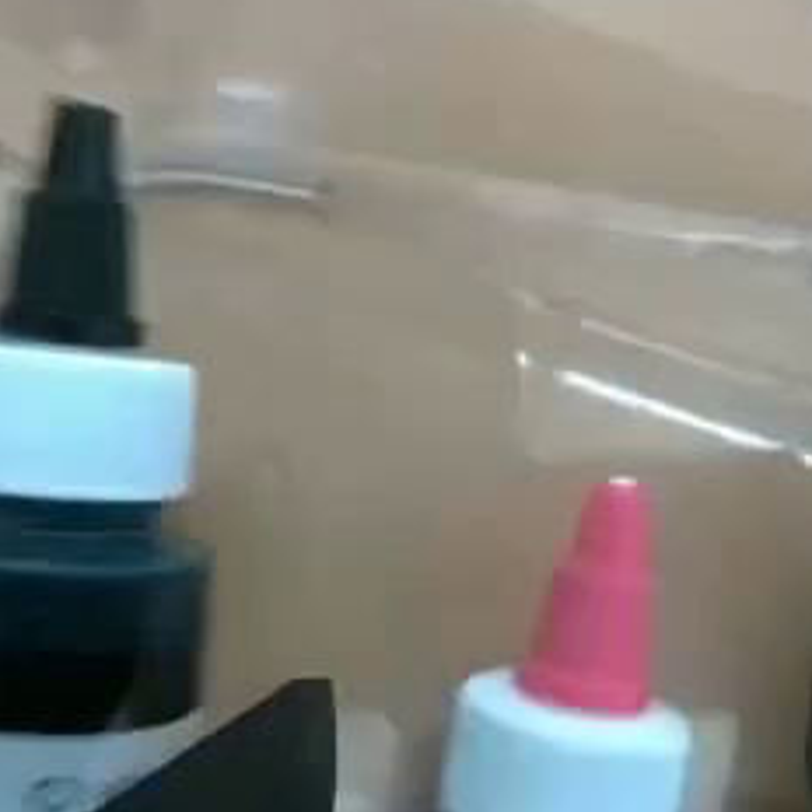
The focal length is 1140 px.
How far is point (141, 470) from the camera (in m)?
0.117
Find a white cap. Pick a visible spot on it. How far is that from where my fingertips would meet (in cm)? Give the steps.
Where the fingertips would meet: at (599, 738), depth ≈ 10.9 cm
White cap: at (57, 425), depth ≈ 11.4 cm
Ahead = object depth − fingertip depth = 11.4 − 10.9 = 0.5 cm
Right of the fingertips ≈ -5.4 cm
Down from the fingertips ≈ -3.0 cm
Total distance = √(ahead² + right² + down²) = √(0.5² + (-5.4)² + (-3.0)²) = 6.2 cm
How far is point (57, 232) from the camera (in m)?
0.122
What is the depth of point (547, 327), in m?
0.148
